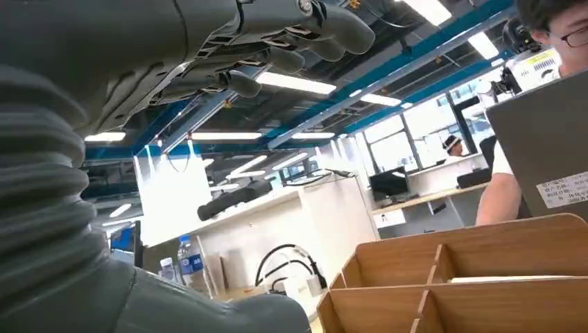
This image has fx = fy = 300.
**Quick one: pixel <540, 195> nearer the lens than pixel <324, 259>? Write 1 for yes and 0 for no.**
1

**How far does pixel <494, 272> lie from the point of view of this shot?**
228 millimetres.

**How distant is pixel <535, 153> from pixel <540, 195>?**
46 millimetres.

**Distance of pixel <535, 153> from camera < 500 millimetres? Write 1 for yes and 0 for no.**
1

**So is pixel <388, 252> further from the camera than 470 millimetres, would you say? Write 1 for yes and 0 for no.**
0

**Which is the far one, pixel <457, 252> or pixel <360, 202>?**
Pixel <360, 202>.

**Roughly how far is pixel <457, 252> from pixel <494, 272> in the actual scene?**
29 millimetres.

